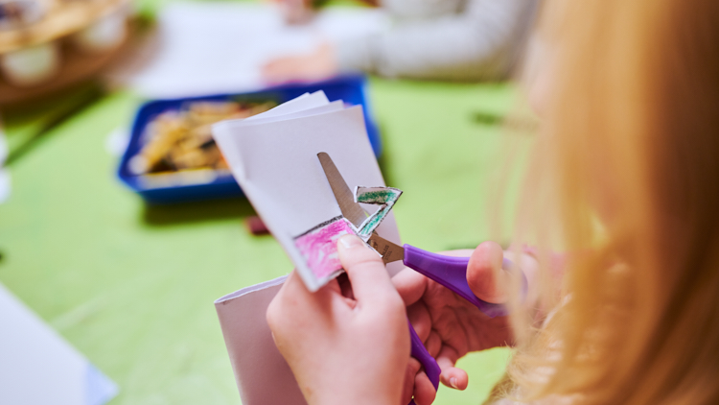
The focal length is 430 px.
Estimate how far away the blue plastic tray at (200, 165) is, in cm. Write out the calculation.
Edge pixels: (118, 165), (379, 130)
Real size ≈ 37.9 cm
Size in the image = √((379 - 118)² + (165 - 130)²) = 263 px
Depth = focal length · real size / size in the image = 430 · 37.9 / 263 = 62.0 cm
